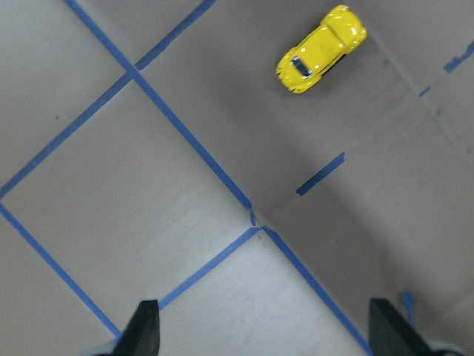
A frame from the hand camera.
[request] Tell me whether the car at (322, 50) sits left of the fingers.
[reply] no
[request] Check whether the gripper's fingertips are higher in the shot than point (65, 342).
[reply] yes
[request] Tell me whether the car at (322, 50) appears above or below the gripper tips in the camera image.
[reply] above
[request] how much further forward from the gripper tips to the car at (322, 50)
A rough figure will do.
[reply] 24 centimeters
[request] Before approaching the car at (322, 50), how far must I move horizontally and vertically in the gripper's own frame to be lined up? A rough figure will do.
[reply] right: 8 centimeters; up: 18 centimeters
